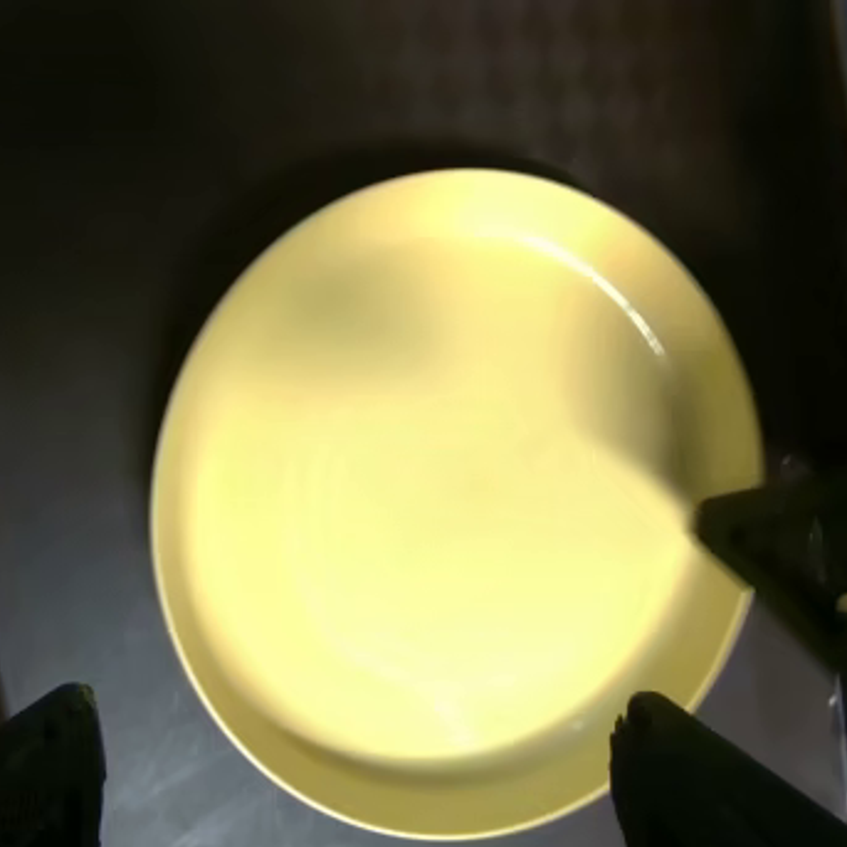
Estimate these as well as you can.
the plate located at [463, 411] lateral offset (cm): right: 3.0
the plate located at [463, 411] camera distance (cm): 23.3
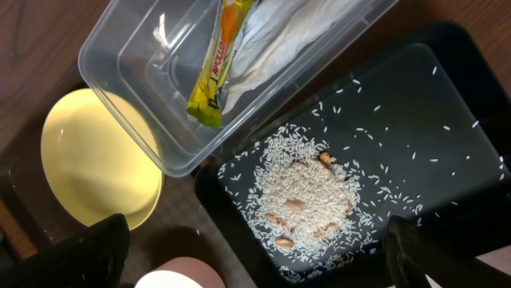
the tray located at [426, 80] lateral offset (cm): right: 15.5
the tray located at [426, 80] camera distance (cm): 23.1
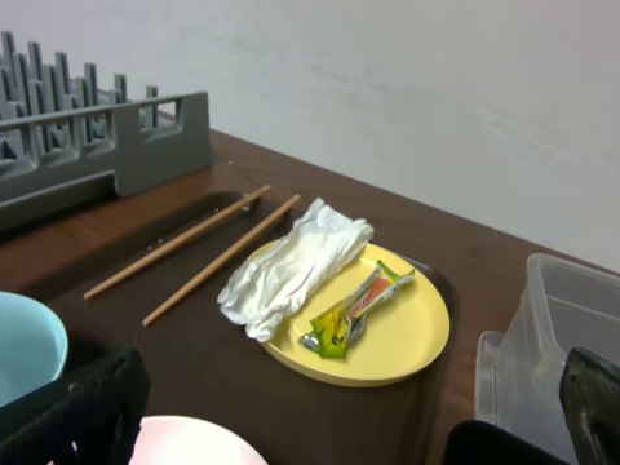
the wooden chopstick located at [213, 220] lateral offset (cm): left: 14.1
the plate located at [402, 341] camera distance (cm): 35.0
